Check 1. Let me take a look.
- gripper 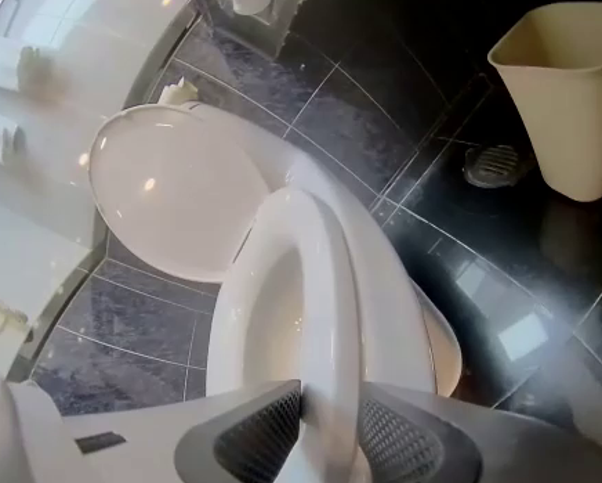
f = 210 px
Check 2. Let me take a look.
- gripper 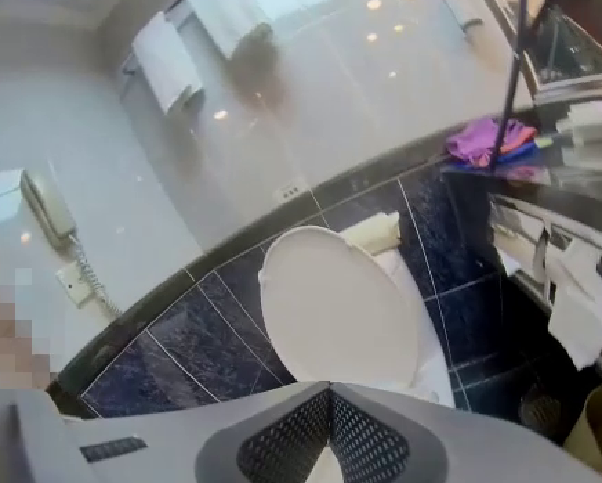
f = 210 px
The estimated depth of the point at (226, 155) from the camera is 0.611 m.
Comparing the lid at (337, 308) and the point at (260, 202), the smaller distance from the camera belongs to the lid at (337, 308).
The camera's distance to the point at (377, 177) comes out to 0.527 m.
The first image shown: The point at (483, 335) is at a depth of 0.295 m.
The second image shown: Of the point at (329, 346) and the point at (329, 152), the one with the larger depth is the point at (329, 152).
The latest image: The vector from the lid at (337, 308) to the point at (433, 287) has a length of 0.372 m.
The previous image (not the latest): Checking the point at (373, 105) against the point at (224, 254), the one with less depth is the point at (224, 254).
